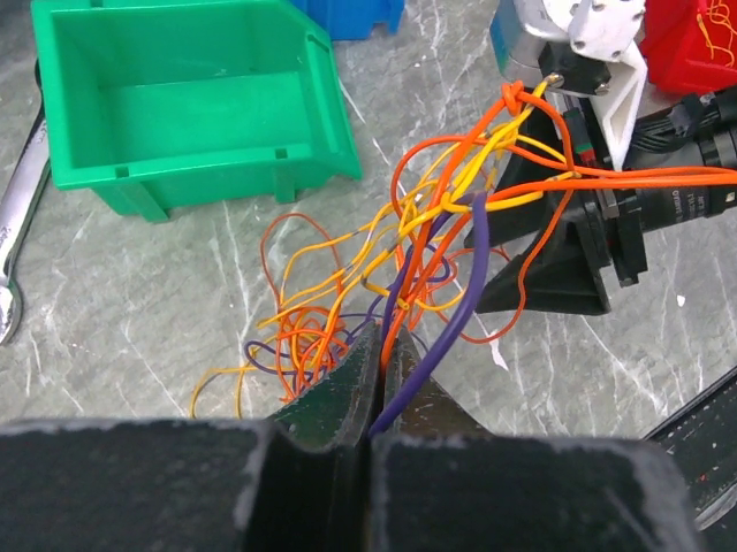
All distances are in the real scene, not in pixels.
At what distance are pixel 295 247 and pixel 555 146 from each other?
20.2 cm

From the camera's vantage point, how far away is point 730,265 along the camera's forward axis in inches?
16.58

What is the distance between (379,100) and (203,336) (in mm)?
231

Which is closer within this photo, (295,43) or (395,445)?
(395,445)

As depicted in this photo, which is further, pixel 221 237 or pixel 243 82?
pixel 243 82

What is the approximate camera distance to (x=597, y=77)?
0.598 ft

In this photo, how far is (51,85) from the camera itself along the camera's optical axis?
0.297m

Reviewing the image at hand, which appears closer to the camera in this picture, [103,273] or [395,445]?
[395,445]

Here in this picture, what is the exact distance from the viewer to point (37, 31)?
11.94 inches

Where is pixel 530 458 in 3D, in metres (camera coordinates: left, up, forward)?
(-0.011, -0.012, 0.032)

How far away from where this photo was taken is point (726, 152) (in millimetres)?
204

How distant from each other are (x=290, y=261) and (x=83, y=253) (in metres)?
0.139

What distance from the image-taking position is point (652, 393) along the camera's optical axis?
1.261ft

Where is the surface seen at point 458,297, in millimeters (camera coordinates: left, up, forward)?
(-69, -16, 373)

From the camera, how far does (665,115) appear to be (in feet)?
0.729

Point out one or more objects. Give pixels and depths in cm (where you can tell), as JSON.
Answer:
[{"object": "cables", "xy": [432, 220]}, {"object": "green bin", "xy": [212, 173], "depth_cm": 31.7}]

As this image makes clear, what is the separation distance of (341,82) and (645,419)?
368mm

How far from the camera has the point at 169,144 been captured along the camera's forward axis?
1.240 feet
